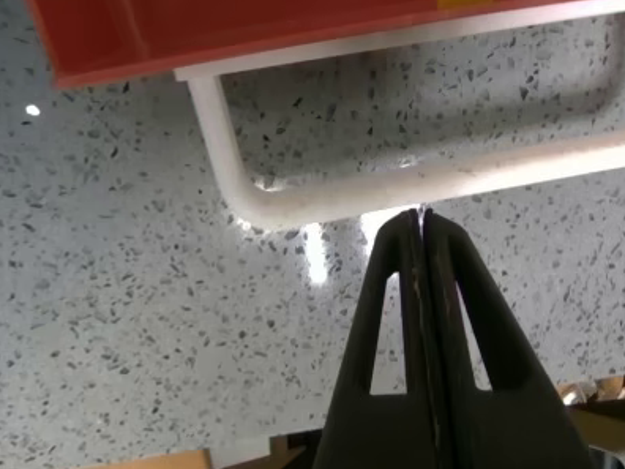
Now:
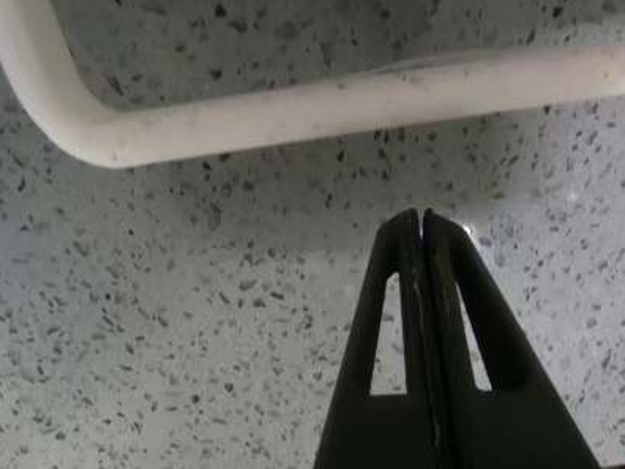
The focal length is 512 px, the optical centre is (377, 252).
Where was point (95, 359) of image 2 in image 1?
[160, 301]
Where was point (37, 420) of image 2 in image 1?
[105, 358]
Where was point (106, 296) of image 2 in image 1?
[175, 246]
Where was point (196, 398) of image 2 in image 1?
[243, 334]
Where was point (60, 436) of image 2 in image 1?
[124, 372]
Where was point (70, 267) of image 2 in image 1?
[147, 222]
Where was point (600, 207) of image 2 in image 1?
hidden
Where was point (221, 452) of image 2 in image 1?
[260, 382]
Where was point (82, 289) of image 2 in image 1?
[156, 241]
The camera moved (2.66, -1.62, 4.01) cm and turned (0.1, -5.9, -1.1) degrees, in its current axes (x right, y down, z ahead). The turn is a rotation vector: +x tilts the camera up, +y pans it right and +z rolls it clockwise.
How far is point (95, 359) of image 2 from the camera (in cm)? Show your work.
Same point in image 1: (160, 301)
Lens distortion: small
With the camera's turn undone = (160, 301) rotated by (-0.1, 5.9, 1.1) degrees = (219, 297)
Parallax in x = 219 - 95 = 124 px
Pixels from centre = 219 - 377 = -158 px
Depth = (focal length * move right - pixels from centre * move ahead) / parallax = (512 * 2.66 - (-158) * 4.01) / 124 = (1361.92 - (-633.58)) / 124 = 1995.5 / 124 = 16.1 cm
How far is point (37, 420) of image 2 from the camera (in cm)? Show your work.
Same point in image 1: (105, 358)
Lens distortion: small
With the camera's turn undone = (105, 358) rotated by (-0.1, 5.9, 1.1) degrees = (167, 349)
Parallax in x = 167 - 37 = 130 px
Pixels from centre = 167 - 377 = -210 px
Depth = (focal length * move right - pixels from centre * move ahead) / parallax = (512 * 2.66 - (-210) * 4.01) / 130 = (1361.92 - (-842.1)) / 130 = 2204.02 / 130 = 17.0 cm
